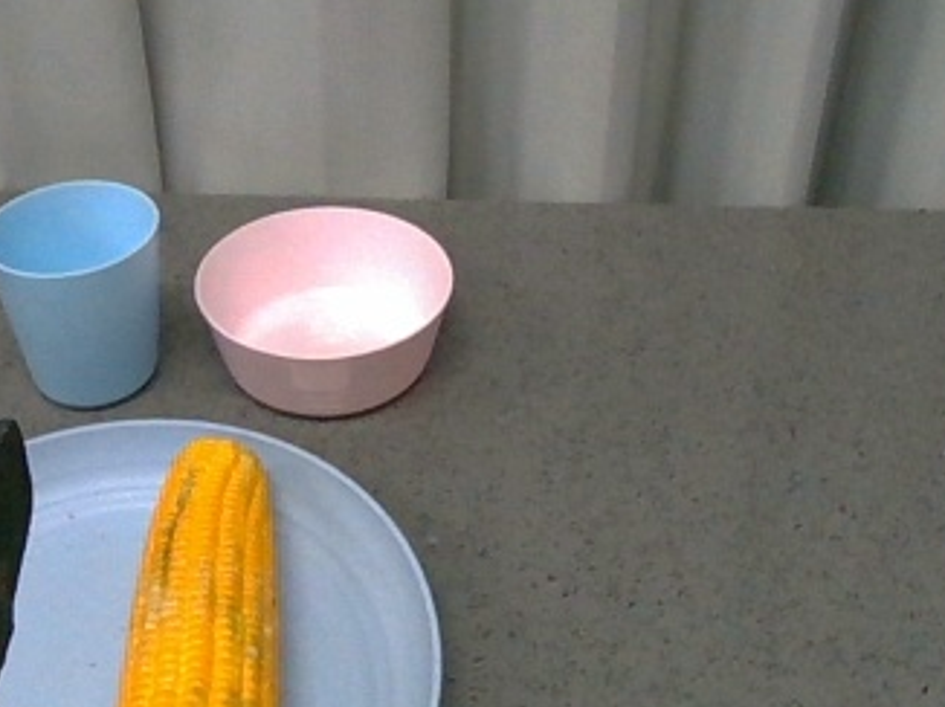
- Let me know the depth of the corn near (201, 682).
- About 13.7 inches from the camera.
- camera view, up or down, to get the fingers pointed at the corn near (201, 682)
- Down, as the camera sees it.
- lateral offset of the corn near (201, 682) from the gripper fingers?
- It comes to 2.5 inches left.
